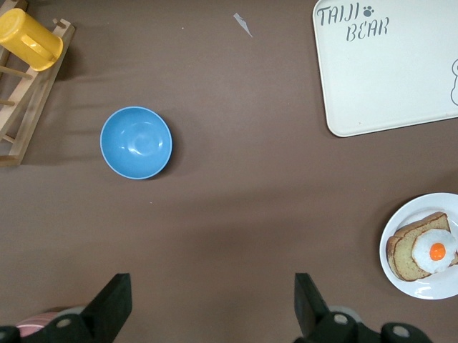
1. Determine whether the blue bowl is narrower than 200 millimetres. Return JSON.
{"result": true}
